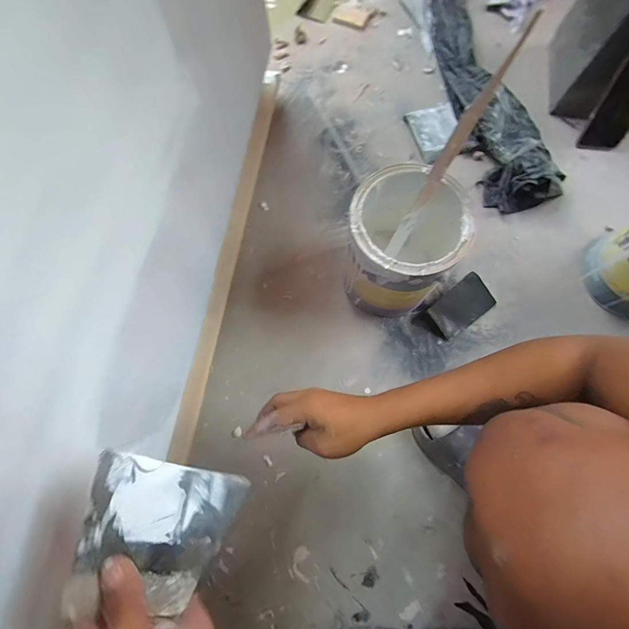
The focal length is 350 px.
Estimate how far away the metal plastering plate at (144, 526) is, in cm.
25.2
